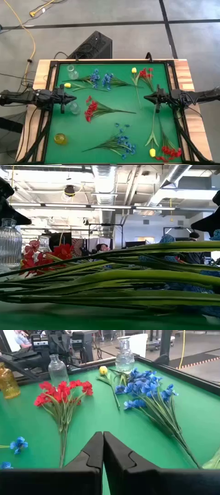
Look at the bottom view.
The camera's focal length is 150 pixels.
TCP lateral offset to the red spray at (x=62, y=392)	left 86 millimetres
